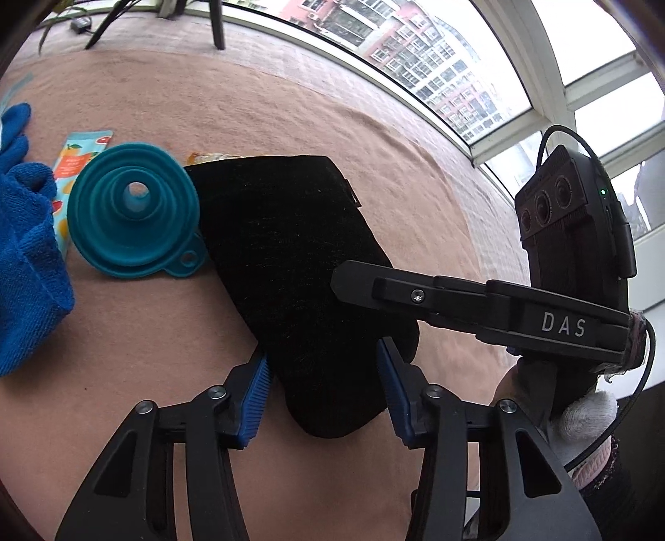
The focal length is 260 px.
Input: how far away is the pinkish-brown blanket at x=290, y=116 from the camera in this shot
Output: About 0.216 metres.
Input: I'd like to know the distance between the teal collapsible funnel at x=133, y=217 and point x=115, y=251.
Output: About 0.019 metres.
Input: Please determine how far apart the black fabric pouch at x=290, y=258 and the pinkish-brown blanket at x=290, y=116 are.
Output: About 0.177 metres.
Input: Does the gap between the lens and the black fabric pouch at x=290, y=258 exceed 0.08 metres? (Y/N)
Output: Y.
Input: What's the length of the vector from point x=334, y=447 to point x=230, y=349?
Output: About 0.089 metres.
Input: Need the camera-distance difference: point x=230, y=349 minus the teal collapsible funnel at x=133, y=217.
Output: About 0.029 metres.
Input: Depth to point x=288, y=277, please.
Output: About 0.117 metres.
